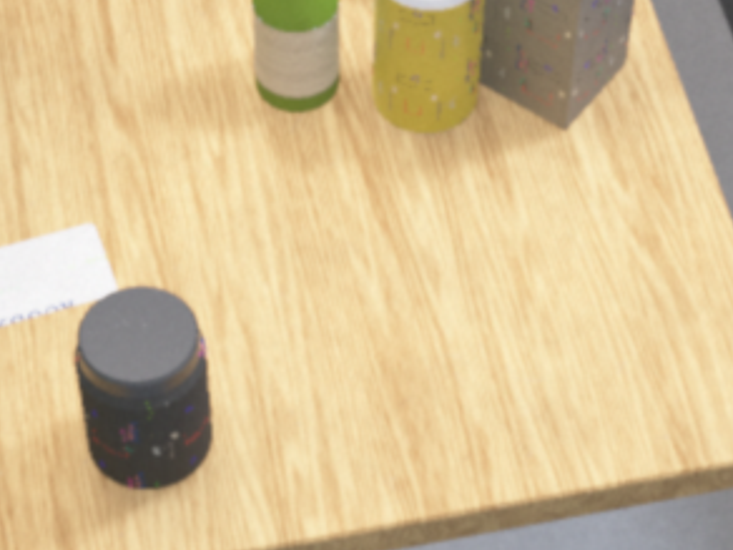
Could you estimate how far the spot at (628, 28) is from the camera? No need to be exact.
5 feet
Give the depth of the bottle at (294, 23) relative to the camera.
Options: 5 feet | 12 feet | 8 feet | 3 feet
5 feet
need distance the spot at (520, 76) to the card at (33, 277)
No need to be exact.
1 foot
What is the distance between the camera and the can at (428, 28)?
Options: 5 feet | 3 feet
5 feet
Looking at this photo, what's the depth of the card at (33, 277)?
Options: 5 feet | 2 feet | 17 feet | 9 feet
5 feet
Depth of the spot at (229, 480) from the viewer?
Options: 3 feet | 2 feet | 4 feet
4 feet
